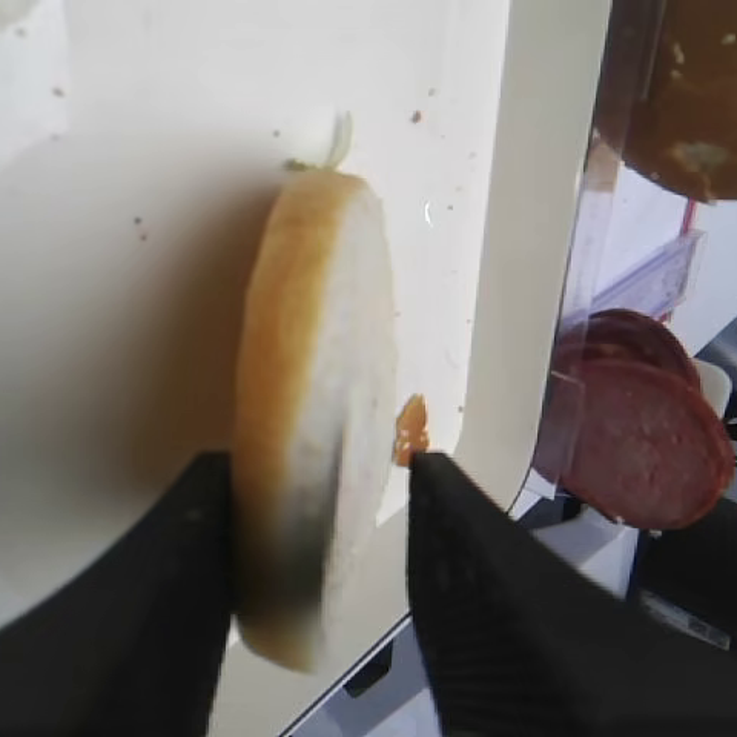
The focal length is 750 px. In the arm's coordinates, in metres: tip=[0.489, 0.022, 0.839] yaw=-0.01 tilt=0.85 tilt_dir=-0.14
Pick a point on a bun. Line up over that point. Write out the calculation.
Bun: at (309, 413)
Going straight down, the gripper lands at: (136, 400)
Offset right in the picture ≈ -0.004 m
Offset up in the picture ≈ 0.020 m
Picture right, in the arm's axes = (cos(yaw), sin(yaw)) = (cos(-0.01), sin(-0.01)) = (1.000, -0.010)
Picture up, in the arm's axes = (-sin(yaw), cos(yaw)) = (0.010, 1.000)
Move = offset right * picture right + offset up * picture up = -0.004 * (1.000, -0.010) + 0.020 * (0.010, 1.000) = (-0.004, 0.020) m
Target = tip + move = (0.489, 0.022) + (-0.004, 0.020) = (0.485, 0.042) m
Length of the move = sqrt((-0.004)^2 + 0.020^2) = 0.02040 m
Lined up before the move (within 0.02 m)? 0.02040 >= 0.02, so no
